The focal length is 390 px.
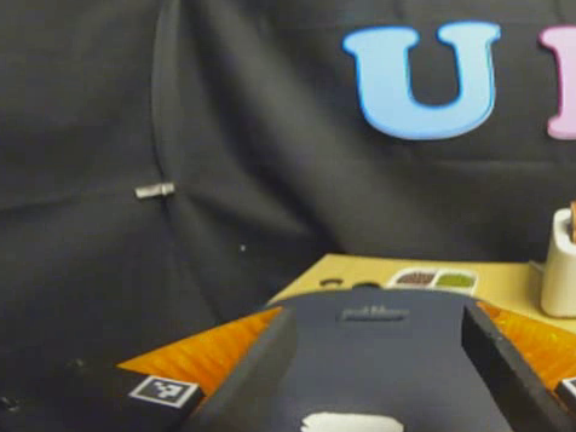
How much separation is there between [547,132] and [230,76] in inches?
29.21

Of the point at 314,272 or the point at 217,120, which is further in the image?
the point at 217,120

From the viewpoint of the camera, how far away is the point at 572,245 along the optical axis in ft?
1.471

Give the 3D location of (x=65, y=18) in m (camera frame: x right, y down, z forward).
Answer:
(-0.569, -0.483, 0.701)

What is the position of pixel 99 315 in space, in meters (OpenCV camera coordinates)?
(-0.493, 0.300, 0.888)

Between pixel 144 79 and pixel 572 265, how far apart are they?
3.479 feet

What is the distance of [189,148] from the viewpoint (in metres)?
1.015

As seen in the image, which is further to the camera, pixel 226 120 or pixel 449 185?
pixel 226 120

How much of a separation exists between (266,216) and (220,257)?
0.207 m

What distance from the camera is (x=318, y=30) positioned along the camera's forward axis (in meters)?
0.775

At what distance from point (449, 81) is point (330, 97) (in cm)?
26.6

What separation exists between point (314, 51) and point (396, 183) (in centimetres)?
38.7

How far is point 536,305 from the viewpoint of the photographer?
1.821 feet

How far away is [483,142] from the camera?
69.6 centimetres

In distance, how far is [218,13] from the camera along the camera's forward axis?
86.1cm

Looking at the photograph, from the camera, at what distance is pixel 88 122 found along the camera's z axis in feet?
2.721

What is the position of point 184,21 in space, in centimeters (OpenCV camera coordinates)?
(-31.8, -58.7, 92.2)

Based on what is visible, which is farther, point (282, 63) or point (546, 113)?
point (282, 63)

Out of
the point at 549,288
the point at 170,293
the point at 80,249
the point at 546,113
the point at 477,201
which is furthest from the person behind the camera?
the point at 170,293

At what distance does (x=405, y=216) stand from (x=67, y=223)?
0.786 metres

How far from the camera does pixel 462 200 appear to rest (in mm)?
751

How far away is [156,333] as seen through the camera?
1037mm

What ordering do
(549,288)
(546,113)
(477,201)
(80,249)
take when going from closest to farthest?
(549,288), (546,113), (477,201), (80,249)
